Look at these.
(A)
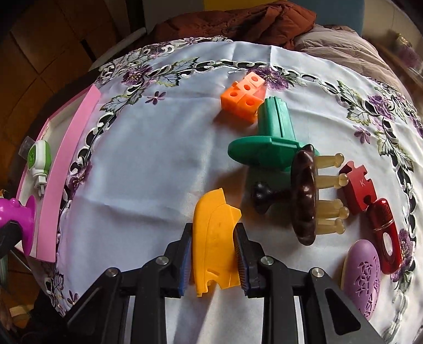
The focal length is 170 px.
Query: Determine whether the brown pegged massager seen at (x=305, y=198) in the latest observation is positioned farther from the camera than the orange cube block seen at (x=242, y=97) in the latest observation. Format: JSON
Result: {"result": false}
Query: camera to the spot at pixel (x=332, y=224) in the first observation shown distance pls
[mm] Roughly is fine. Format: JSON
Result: {"result_mm": 77}
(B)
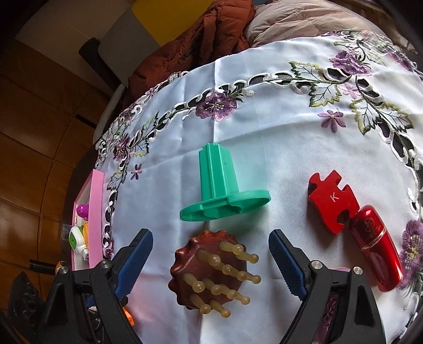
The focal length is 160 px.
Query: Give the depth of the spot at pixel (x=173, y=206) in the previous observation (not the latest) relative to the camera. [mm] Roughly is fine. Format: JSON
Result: {"result_mm": 131}
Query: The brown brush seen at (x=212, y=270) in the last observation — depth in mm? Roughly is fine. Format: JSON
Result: {"result_mm": 91}
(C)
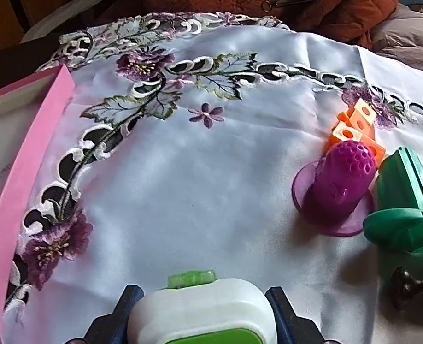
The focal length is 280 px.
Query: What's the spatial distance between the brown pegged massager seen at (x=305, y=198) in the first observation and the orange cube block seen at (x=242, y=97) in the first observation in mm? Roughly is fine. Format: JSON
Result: {"result_mm": 119}
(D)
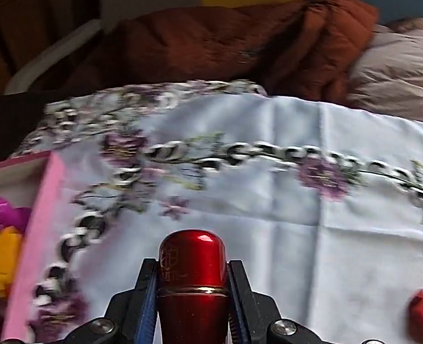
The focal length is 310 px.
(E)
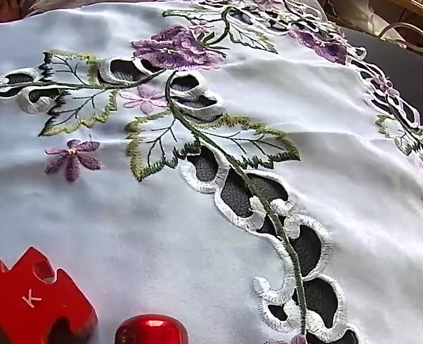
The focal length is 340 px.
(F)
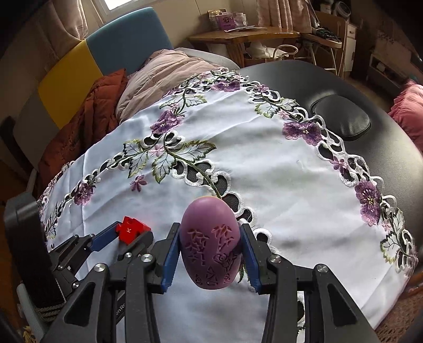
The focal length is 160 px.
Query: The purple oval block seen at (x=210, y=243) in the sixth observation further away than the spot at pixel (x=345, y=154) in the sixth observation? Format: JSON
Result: {"result": false}
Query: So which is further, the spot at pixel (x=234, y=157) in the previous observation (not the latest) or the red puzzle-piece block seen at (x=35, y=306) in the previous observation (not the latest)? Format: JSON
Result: {"result": "spot at pixel (x=234, y=157) in the previous observation (not the latest)"}
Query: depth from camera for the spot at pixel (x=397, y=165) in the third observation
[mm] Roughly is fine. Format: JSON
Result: {"result_mm": 150}
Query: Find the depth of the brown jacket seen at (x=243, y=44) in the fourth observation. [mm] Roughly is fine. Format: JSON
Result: {"result_mm": 583}
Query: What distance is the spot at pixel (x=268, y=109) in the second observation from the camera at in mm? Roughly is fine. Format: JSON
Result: {"result_mm": 153}
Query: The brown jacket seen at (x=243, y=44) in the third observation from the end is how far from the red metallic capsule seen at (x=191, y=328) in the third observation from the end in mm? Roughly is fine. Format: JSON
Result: {"result_mm": 586}
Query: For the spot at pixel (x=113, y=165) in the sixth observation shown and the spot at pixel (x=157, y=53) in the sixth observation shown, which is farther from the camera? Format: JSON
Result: {"result": "spot at pixel (x=157, y=53) in the sixth observation shown"}
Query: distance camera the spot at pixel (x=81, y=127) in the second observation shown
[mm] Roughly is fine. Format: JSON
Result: {"result_mm": 910}
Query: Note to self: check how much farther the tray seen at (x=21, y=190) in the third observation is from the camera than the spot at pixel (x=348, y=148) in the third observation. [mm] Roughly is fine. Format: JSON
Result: {"result_mm": 26}
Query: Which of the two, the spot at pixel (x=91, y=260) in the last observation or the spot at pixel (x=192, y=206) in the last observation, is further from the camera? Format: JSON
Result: {"result": "spot at pixel (x=91, y=260) in the last observation"}
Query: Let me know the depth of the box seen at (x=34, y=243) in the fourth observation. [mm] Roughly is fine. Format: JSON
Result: {"result_mm": 237}
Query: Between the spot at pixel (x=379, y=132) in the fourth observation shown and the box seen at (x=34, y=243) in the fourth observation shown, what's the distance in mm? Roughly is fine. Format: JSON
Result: {"result_mm": 406}
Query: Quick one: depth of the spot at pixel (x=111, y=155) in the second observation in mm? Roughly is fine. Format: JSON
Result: {"result_mm": 323}
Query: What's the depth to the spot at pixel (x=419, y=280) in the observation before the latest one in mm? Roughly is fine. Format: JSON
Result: {"result_mm": 154}
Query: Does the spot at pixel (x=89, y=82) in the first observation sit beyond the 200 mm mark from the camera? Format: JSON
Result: {"result": true}
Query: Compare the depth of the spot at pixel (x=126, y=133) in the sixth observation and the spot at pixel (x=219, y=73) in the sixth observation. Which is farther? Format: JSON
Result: {"result": "spot at pixel (x=219, y=73) in the sixth observation"}
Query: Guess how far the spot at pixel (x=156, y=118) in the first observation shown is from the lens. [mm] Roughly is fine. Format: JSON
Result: {"result_mm": 180}
